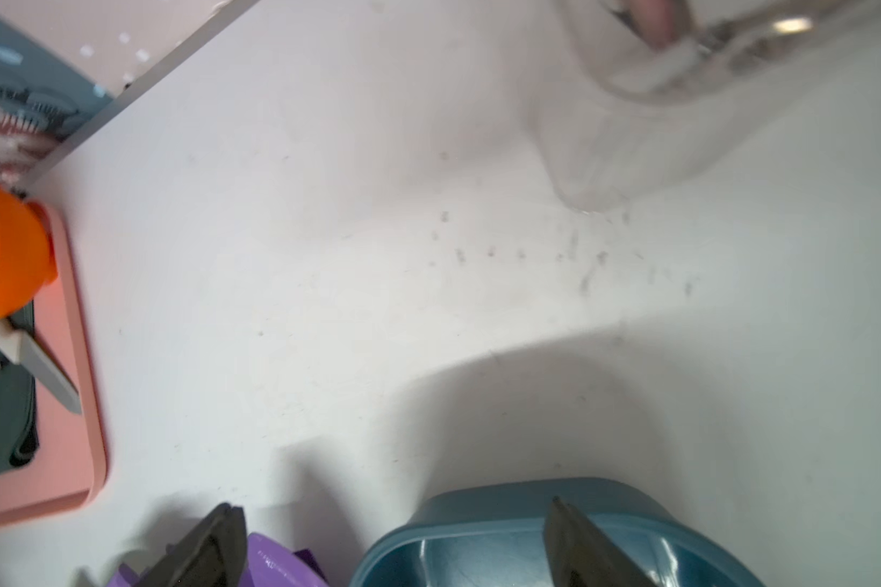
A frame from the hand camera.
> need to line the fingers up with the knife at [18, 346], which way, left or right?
Left.
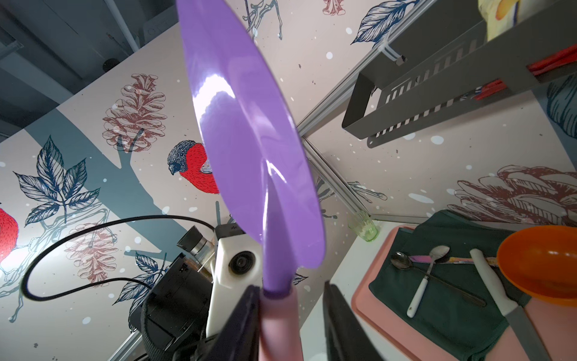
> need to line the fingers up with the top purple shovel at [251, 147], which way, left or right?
Left.
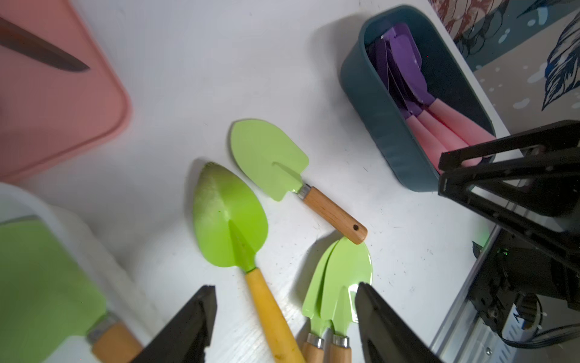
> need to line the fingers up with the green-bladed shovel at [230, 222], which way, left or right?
Left.
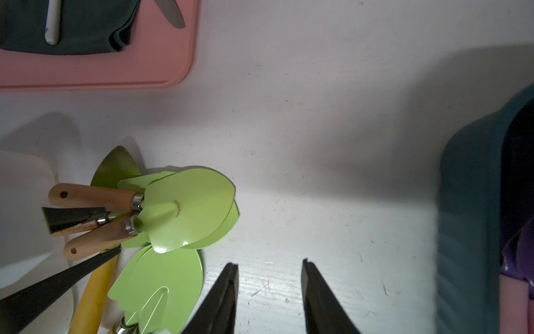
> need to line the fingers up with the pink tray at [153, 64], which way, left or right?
Left.
